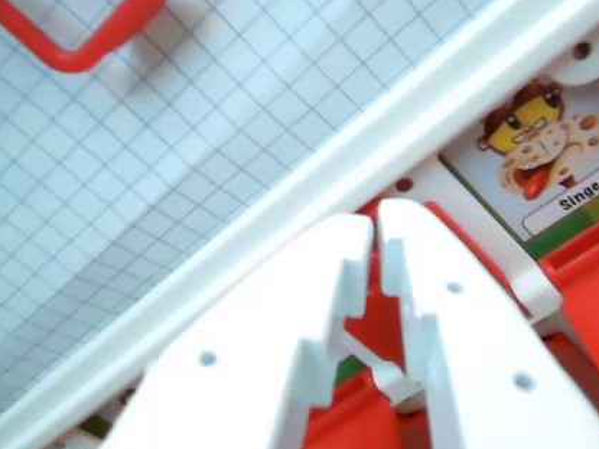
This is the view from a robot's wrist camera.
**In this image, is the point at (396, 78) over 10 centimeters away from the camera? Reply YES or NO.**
NO

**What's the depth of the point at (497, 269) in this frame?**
Approx. 8.6 centimeters

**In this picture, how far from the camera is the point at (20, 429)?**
Approx. 10.9 centimeters

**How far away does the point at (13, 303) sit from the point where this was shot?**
Approx. 9.4 centimeters

